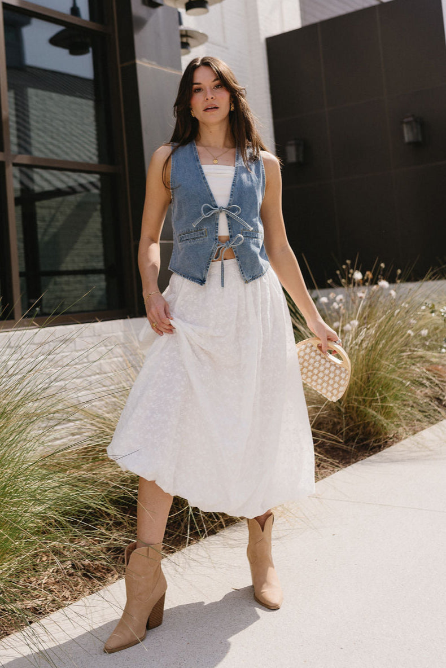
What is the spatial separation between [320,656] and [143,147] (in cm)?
376

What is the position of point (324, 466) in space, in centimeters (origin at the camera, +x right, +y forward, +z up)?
(57, 396, -75)

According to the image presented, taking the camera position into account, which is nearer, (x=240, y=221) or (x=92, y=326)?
(x=240, y=221)

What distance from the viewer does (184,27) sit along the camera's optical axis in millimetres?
6082

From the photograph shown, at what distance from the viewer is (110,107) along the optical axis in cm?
503

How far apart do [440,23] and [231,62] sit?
2688 millimetres

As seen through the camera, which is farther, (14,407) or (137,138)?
(137,138)

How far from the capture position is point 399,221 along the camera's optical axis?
9188mm

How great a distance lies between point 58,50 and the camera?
4.95m

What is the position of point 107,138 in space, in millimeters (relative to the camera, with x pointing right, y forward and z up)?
(-835, 5059, 1415)

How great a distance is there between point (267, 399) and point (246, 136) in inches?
34.9

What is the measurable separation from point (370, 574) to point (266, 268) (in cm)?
111

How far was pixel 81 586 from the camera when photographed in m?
2.56

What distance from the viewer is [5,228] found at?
14.4 feet

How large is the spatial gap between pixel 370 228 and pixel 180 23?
4.21 m

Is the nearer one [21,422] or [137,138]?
[21,422]

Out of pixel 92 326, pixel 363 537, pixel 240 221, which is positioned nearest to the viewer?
pixel 240 221

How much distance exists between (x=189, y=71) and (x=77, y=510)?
170cm

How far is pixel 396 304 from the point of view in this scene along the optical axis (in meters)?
4.98

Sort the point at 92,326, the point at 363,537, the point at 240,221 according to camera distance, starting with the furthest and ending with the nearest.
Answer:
1. the point at 92,326
2. the point at 363,537
3. the point at 240,221

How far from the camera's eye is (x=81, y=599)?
2.41 metres

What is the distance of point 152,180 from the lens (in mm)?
2279

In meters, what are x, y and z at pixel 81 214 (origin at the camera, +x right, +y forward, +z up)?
(-1.03, 5.12, 0.88)
